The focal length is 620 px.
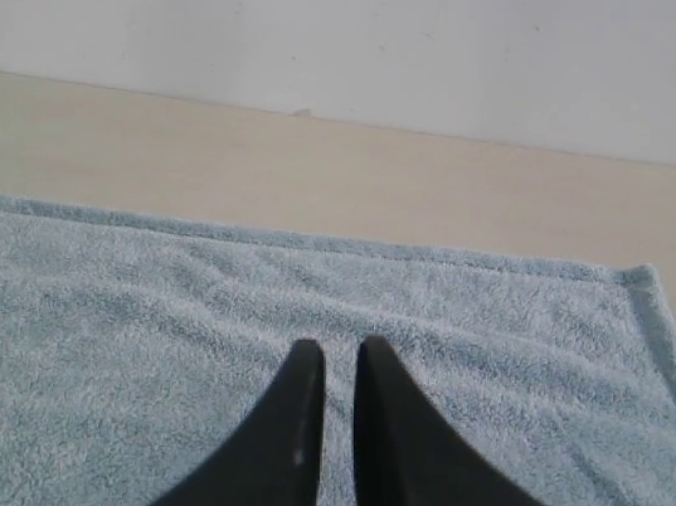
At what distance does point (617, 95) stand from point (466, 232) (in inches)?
9.24

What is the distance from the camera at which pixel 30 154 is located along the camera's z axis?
1.949 ft

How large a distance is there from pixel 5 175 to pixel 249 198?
0.220 meters

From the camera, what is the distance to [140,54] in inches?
27.80

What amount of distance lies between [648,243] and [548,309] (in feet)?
0.468

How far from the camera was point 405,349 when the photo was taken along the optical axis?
1.279ft

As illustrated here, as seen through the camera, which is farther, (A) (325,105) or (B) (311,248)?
(A) (325,105)

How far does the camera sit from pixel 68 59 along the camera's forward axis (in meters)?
0.734

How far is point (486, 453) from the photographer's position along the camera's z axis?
1.090 feet

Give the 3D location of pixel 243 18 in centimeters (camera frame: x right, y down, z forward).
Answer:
(-10.0, -24.9, 64.8)

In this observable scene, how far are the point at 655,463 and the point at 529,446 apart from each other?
0.212ft

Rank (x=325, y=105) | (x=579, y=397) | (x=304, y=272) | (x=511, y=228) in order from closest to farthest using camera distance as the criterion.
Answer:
(x=579, y=397), (x=304, y=272), (x=511, y=228), (x=325, y=105)

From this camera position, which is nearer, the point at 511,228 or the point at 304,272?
the point at 304,272

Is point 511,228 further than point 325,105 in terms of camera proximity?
No

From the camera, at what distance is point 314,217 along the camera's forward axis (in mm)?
518

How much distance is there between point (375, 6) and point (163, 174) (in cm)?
26.5

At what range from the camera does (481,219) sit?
52.5 cm

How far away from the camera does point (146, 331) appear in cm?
39.7

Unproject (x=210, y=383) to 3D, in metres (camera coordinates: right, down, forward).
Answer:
(-0.073, 0.075, 0.364)

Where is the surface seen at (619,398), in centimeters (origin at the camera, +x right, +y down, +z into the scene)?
(16.3, 8.4, 36.5)

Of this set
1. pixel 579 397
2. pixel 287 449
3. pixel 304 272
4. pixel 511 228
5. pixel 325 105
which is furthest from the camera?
pixel 325 105

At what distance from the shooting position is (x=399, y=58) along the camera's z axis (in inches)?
24.86

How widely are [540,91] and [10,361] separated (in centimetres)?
51.5
